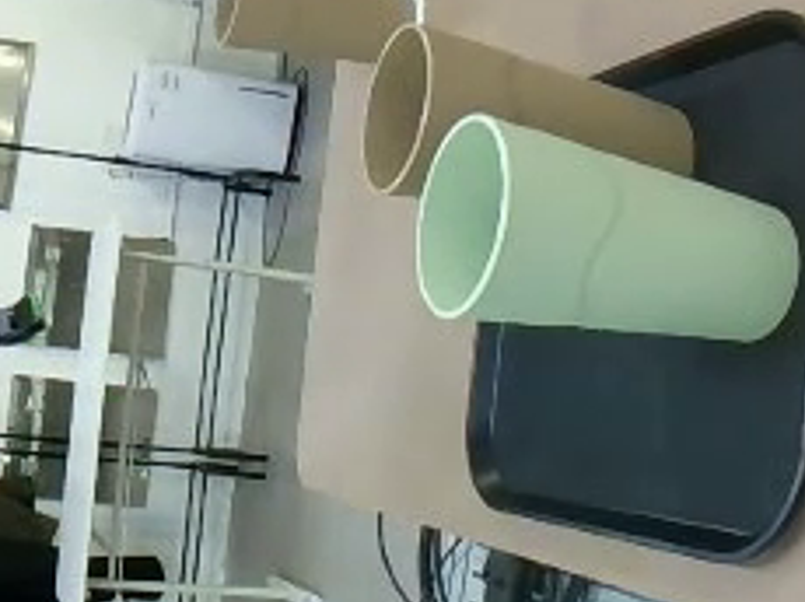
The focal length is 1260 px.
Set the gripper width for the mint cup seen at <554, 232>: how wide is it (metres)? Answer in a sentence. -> In reality, the mint cup seen at <554, 232> is 0.072 metres wide.
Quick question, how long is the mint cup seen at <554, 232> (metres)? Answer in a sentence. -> In the real world, the longest dimension of the mint cup seen at <554, 232> is about 0.171 metres.
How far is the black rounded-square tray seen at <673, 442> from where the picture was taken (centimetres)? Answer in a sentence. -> The depth of the black rounded-square tray seen at <673, 442> is 62.9 centimetres.
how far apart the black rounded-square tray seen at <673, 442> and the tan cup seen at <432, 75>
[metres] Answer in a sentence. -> A string stretched from the black rounded-square tray seen at <673, 442> to the tan cup seen at <432, 75> would measure 0.222 metres.
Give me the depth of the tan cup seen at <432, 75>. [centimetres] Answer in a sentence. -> The estimated depth of the tan cup seen at <432, 75> from the camera is 55.7 centimetres.
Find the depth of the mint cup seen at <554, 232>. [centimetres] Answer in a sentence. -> The z-distance from the camera to the mint cup seen at <554, 232> is 48.4 centimetres.
